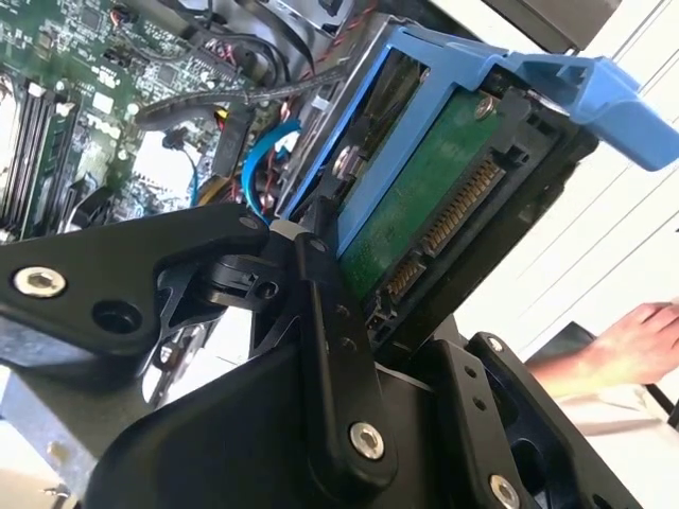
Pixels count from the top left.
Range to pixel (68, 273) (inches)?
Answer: Approx. 2.7 in.
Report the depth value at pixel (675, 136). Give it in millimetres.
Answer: Approx. 75 mm.
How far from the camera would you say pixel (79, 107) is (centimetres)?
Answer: Approx. 32.6 cm.
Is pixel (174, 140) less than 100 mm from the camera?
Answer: Nope.
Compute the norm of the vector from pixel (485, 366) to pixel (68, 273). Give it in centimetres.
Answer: Approx. 10.0 cm.
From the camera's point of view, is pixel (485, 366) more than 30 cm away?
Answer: Nope.
